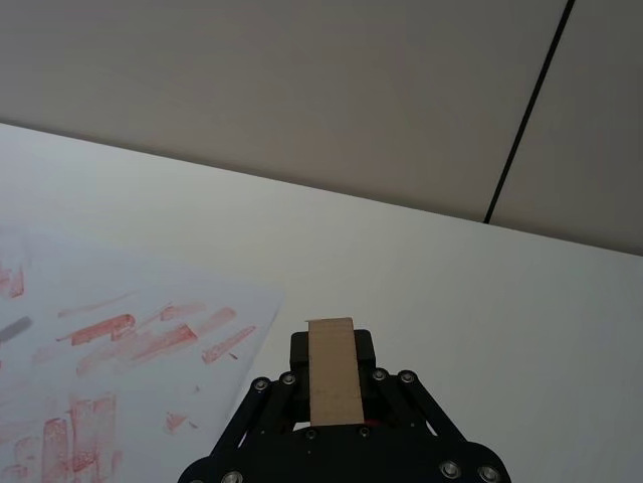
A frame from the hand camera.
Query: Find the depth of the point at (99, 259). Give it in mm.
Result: 331
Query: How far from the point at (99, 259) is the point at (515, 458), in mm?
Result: 334
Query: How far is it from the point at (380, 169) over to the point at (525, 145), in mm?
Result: 122
